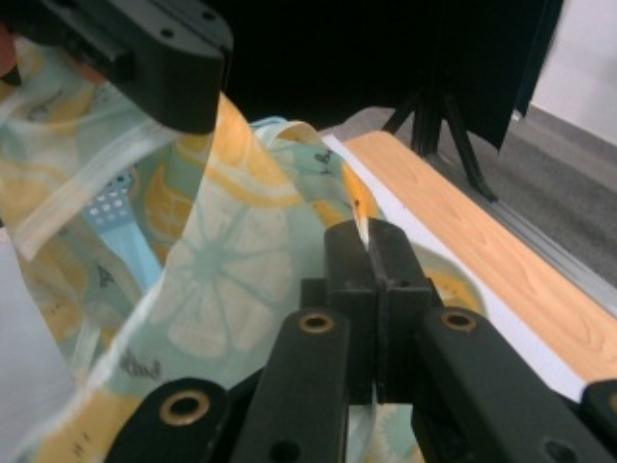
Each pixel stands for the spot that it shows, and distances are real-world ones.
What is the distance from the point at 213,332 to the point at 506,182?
5.278 ft

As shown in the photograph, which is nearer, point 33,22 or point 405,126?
point 33,22

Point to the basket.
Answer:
(122, 226)

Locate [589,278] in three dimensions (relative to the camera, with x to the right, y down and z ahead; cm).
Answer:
(81.4, 13.7, 118.0)

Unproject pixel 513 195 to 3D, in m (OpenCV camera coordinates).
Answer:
(0.730, -0.127, 1.459)

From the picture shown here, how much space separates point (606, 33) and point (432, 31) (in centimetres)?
60.7

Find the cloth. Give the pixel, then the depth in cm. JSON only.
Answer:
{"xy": [214, 261], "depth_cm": 11.2}

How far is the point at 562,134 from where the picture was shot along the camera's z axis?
1.669 meters

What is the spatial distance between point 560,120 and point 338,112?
95.4cm

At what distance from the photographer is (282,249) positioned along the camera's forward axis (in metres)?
0.118

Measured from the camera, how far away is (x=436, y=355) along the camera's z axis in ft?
0.212

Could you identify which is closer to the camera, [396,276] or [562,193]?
[396,276]

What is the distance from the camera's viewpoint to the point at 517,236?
1323 mm

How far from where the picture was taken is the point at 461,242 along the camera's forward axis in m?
0.522

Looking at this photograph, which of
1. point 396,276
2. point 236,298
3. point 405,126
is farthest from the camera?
point 405,126

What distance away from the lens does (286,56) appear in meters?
1.202

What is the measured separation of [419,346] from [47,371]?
464 mm

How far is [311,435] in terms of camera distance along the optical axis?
0.159 feet

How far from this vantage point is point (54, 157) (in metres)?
0.126
